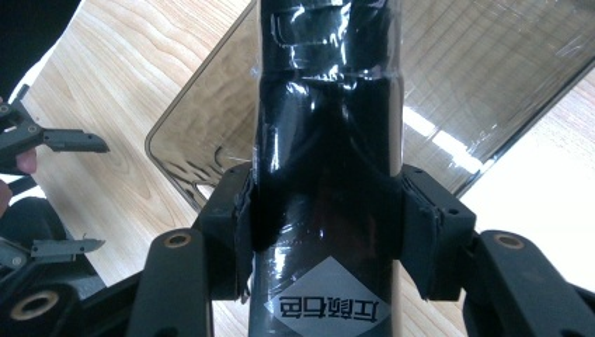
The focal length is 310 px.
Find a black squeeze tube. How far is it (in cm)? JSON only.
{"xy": [327, 143], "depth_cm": 7.6}
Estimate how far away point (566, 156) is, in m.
0.187
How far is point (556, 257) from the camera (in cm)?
18.5
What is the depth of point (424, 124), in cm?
21.4
